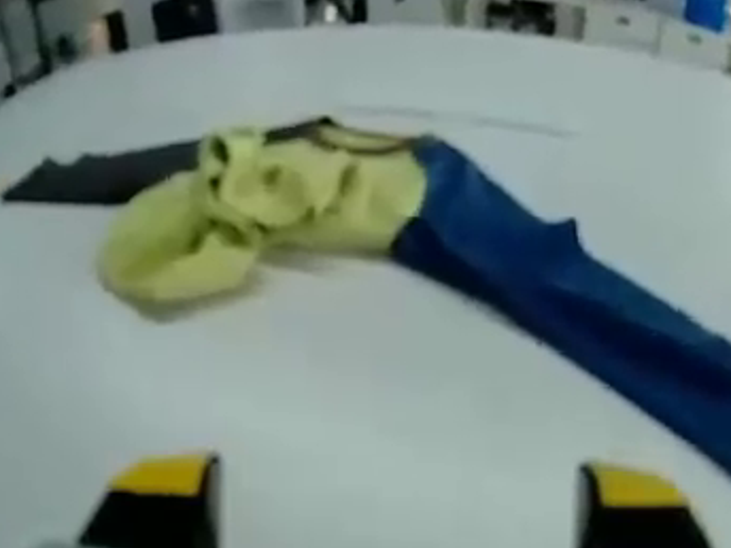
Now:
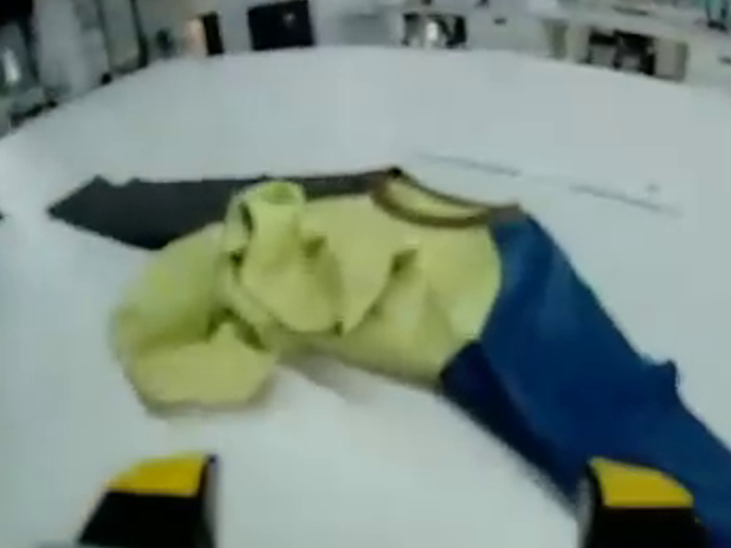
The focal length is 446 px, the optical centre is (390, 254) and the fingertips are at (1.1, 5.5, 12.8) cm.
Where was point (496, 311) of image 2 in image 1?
[426, 203]
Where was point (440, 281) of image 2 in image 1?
[378, 189]
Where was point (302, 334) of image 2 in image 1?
[276, 230]
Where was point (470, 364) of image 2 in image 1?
[414, 236]
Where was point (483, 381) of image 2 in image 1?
[426, 246]
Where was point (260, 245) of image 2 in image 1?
[233, 170]
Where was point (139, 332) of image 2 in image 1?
[132, 255]
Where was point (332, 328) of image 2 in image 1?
[304, 216]
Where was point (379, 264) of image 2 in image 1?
[331, 176]
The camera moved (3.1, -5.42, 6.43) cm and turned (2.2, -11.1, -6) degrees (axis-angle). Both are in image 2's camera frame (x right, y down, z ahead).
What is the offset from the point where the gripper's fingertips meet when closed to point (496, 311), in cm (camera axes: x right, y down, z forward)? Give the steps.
Match in image 1: (426, 203)
Lens distortion: small
With the camera's turn undone = (426, 203) rotated by (-2.2, 11.1, 6) degrees = (520, 228)
Parallax in y = 228 - 311 = -83 px
Pixels from centre = 228 - 254 = -26 px
Depth = (focal length * move down - pixels from centre * move ahead) / parallax = (446 * (-5.42) - (-26) * 6.43) / (-83) = (-2417.32 - (-167.18)) / (-83) = -2250.14 / (-83) = 27.1 cm
Right of the camera ≈ 6.6 cm
Down from the camera ≈ 3.5 cm
From the fingertips = (right, down, depth) - fingertips = (6.6, 3.5, 27.1) - (1.1, 5.5, 12.8) = (5.5, -2.0, 14.3) cm
Between the fingers? no
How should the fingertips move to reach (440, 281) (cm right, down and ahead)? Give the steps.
Match in image 1: (378, 189)
Lens distortion: small
With the camera's turn undone = (378, 189) rotated by (-2.2, 11.1, 6) degrees = (471, 209)
Parallax in y = 209 - 281 = -72 px
Pixels from centre = 209 - 254 = -45 px
Depth = (focal length * move down - pixels from centre * move ahead) / parallax = (446 * (-5.42) - (-45) * 6.43) / (-72) = (-2417.32 - (-289.35)) / (-72) = -2127.97 / (-72) = 29.6 cm
Right of the camera = (x - centre x) * depth / focal length = (440 - 390) * 29.6 / 446 = 3.3 cm
Down from the camera = (y - centre y) * depth / focal length = (281 - 254) * 29.6 / 446 = 1.8 cm
From the fingertips = (right, down, depth) - fingertips = (3.3, 1.8, 29.6) - (1.1, 5.5, 12.8) = (2.2, -3.7, 16.8) cm
Between the fingers? no
